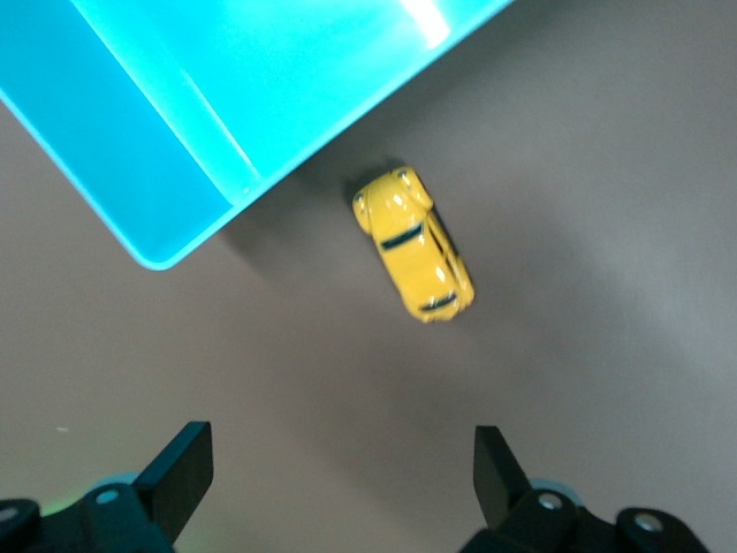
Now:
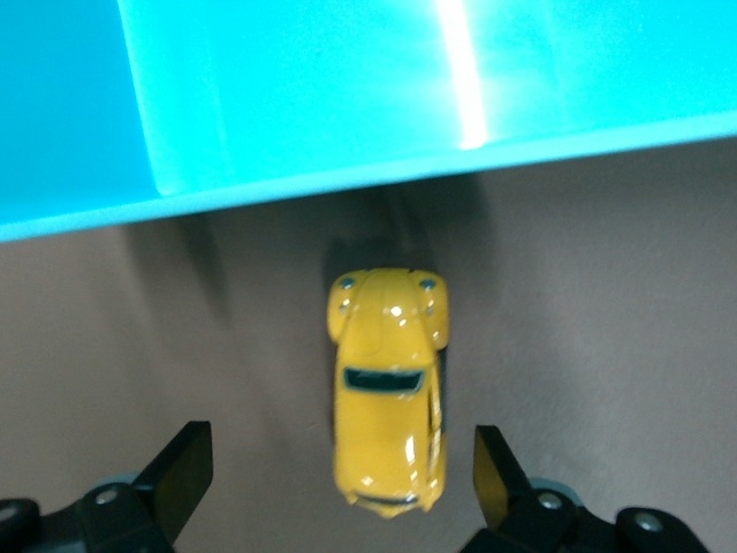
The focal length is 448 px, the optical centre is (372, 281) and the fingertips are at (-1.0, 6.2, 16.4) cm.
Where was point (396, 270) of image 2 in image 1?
[382, 175]
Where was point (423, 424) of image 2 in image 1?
[437, 253]
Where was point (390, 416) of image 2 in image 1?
[417, 256]
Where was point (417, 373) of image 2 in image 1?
[419, 225]
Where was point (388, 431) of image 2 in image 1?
[419, 264]
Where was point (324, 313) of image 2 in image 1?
[356, 221]
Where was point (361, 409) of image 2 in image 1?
[399, 259]
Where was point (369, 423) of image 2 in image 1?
[406, 264]
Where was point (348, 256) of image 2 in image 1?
[356, 185]
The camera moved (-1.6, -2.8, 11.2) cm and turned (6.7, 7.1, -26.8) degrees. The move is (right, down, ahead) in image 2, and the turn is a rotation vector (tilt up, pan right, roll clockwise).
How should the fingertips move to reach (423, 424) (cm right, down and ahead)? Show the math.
Same point in image 1: (437, 253)
Lens distortion: small
With the camera's turn undone = (437, 253) rotated by (-6.7, -7.1, 26.8) degrees = (377, 323)
Parallax in y = 323 − 424 = -101 px
Pixels from centre = 323 − 281 = 42 px
Depth = (focal length × move down − pixels from centre × move ahead) / parallax = (448 × (-2.8) − 42 × 11.2) / (-101) = (-1254.4 − 470.4) / (-101) = -1724.8 / (-101) = 17.1 cm
Right of the camera = (x − centre x) × depth / focal length = (423 − 372) × 17.1 / 448 = 1.9 cm
Down from the camera = (y − centre y) × depth / focal length = (424 − 281) × 17.1 / 448 = 5.5 cm
Offset = (right, down, depth) − fingertips = (1.9, 5.5, 17.1) − (-1.0, 6.2, 16.4) = (2.9, -0.7, 0.7) cm
Between the fingers? maybe
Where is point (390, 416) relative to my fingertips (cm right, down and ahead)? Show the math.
Same point in image 1: (417, 256)
Lens distortion: small
With the camera's turn undone = (417, 256) rotated by (-6.7, -7.1, 26.8) degrees = (358, 317)
Parallax in y = 317 − 416 = -99 px
Pixels from centre = 317 − 281 = 36 px
Depth = (focal length × move down − pixels from centre × move ahead) / parallax = (448 × (-2.8) − 36 × 11.2) / (-99) = (-1254.4 − 403.2) / (-99) = -1657.6 / (-99) = 16.7 cm
Right of the camera = (x − centre x) × depth / focal length = (390 − 372) × 16.7 / 448 = 0.7 cm
Down from the camera = (y − centre y) × depth / focal length = (416 − 281) × 16.7 / 448 = 5.0 cm
Offset = (right, down, depth) − fingertips = (0.7, 5.0, 16.7) − (-1.0, 6.2, 16.4) = (1.7, -1.2, 0.3) cm
Between the fingers? maybe
